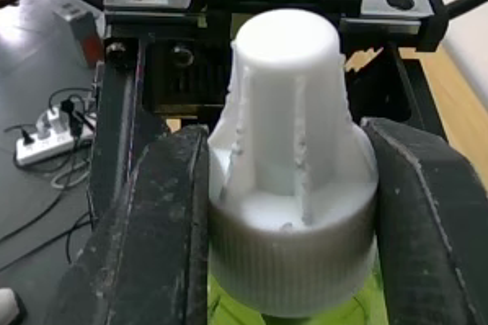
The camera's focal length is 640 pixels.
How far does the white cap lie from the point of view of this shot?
8.4 centimetres
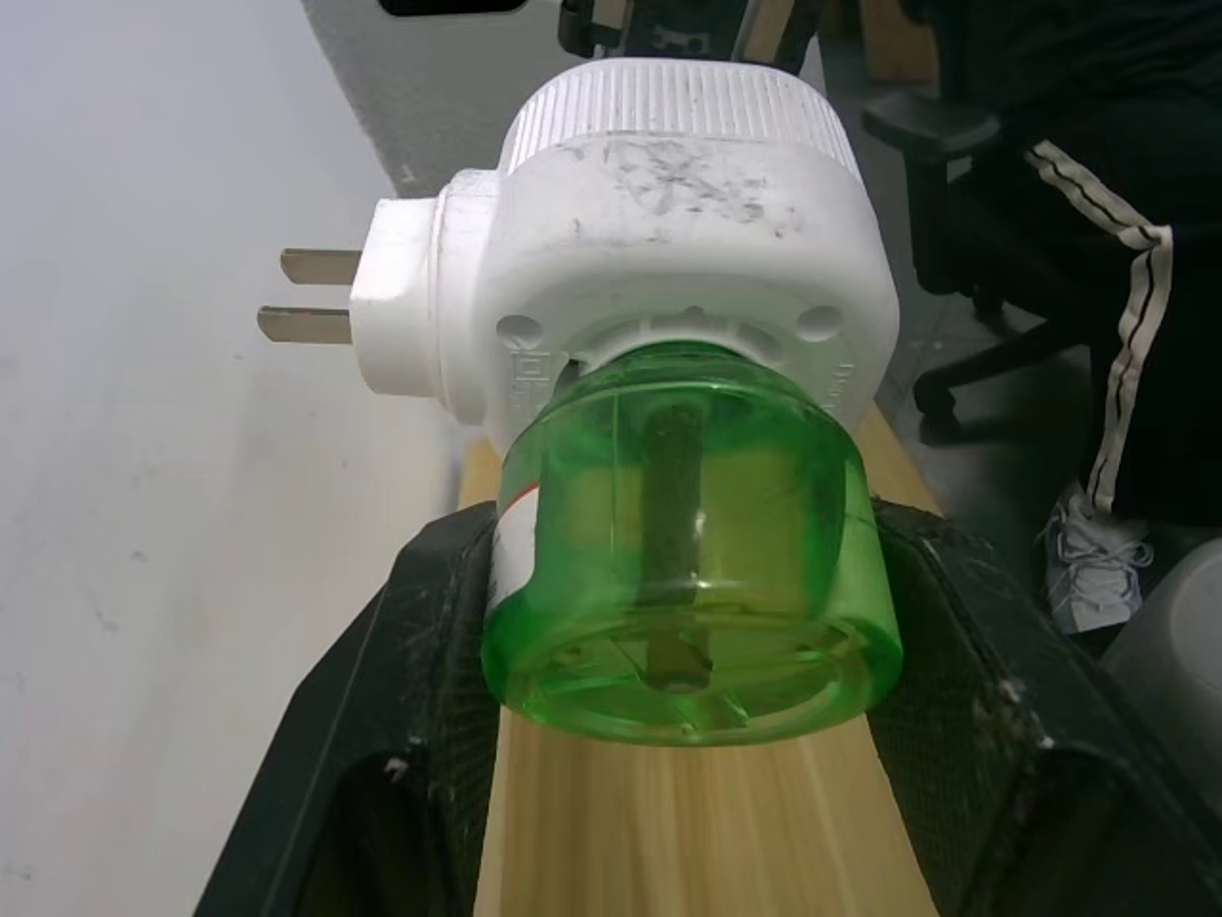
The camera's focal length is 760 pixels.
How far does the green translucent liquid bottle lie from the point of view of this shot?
6.2 centimetres
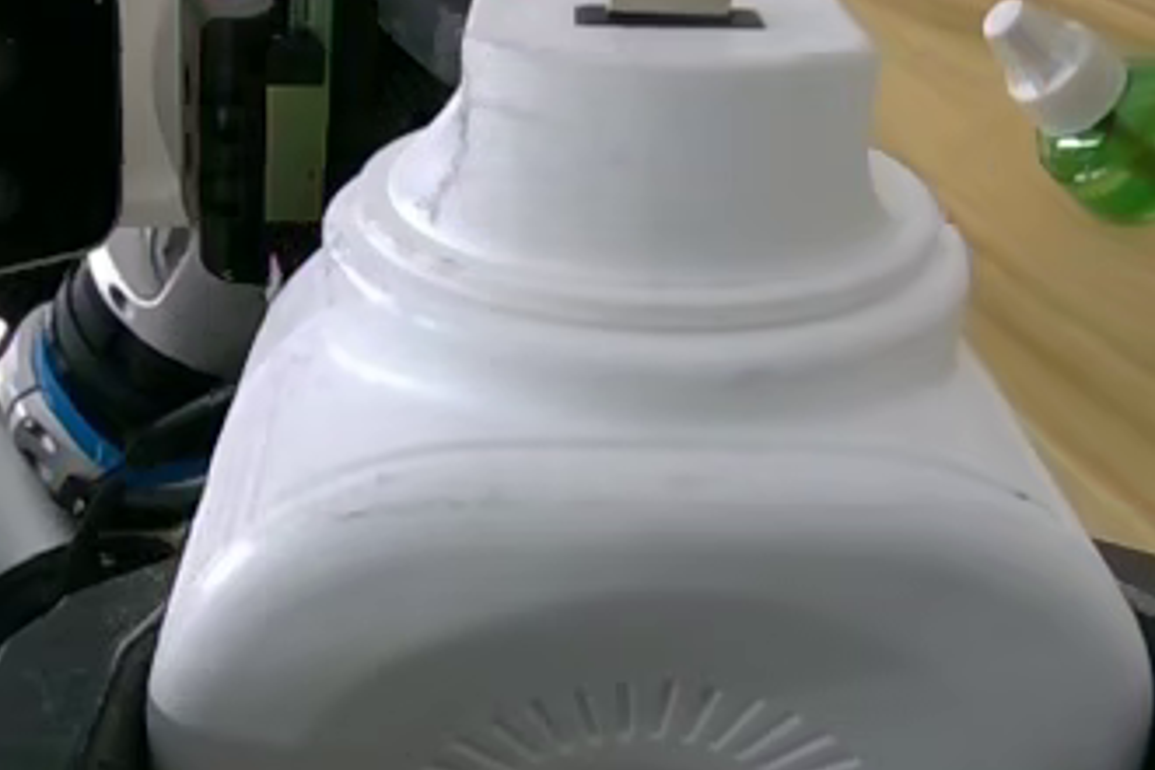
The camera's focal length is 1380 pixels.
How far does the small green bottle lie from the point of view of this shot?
38.6 centimetres
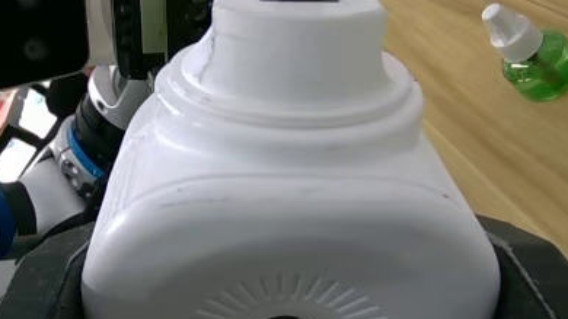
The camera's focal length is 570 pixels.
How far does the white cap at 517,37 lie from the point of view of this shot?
37.1 centimetres
